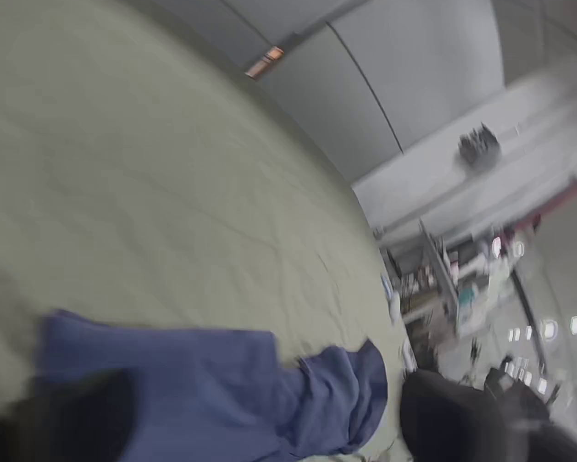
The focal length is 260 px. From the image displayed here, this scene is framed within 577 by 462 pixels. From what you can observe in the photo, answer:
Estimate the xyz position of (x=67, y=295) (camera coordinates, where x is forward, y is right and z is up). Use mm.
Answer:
(129, -149, -41)

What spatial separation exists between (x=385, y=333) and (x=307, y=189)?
0.494m

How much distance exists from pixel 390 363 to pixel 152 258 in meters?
0.701

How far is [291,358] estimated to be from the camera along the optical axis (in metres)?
0.304

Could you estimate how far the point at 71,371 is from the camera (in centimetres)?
8.0

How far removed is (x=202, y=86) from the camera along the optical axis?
1.507ft

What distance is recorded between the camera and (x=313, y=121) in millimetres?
1538

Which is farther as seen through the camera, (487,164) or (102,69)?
(487,164)

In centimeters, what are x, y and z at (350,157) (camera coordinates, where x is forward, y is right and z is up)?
(185.1, 45.6, 54.7)

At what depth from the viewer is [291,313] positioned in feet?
1.155

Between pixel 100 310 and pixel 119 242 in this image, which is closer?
pixel 100 310

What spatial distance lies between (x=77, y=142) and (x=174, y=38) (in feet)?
1.647

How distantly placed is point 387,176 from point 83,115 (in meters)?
2.767

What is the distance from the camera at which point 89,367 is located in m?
0.087

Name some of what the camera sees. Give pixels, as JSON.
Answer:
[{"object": "blurred shirt", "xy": [210, 412]}]

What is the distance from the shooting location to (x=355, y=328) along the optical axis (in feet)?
1.731

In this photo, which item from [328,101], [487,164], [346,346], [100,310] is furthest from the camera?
[487,164]

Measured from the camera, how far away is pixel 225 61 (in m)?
0.727
